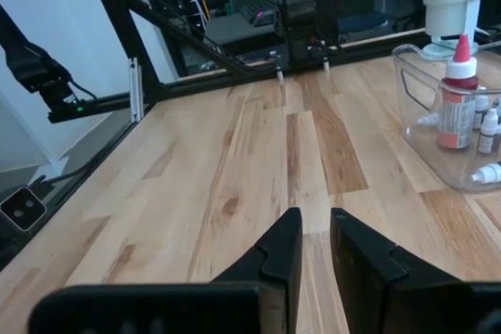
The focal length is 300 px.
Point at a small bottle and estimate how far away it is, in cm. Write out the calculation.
Pixel: (490, 123)
Edge pixels: (484, 154), (492, 109)
Size in the image = sqrt((492 - 484)^2 + (154 - 109)^2) = 46 px
Physical size ≈ 4.9 cm
Depth = focal length * physical size / size in the image = 300 * 4.9 / 46 = 32.0 cm
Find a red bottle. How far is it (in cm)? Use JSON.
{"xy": [456, 115], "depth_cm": 29.6}
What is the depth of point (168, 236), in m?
0.320
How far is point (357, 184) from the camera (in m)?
0.328
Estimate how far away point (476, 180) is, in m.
0.280
